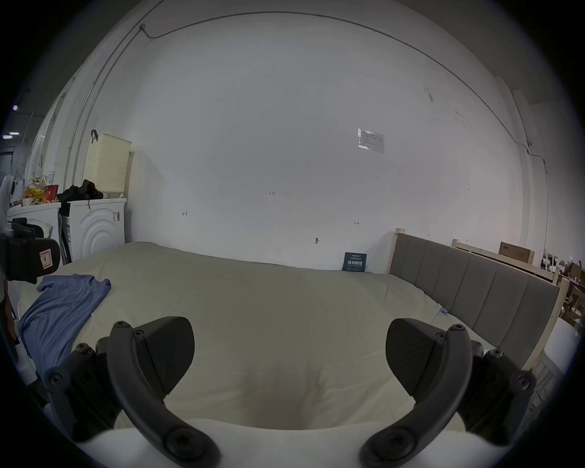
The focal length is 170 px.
I need to know if the point at (192, 286) is closer than 15 inches to the camera. Return JSON.
Answer:
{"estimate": false}
What's the z-distance of the point at (286, 256) from the camera (inches)? Return JSON.
Answer:
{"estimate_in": 46}
i need the depth for the point at (312, 131)
In inches, please. Return JSON.
Answer:
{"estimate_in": 42}
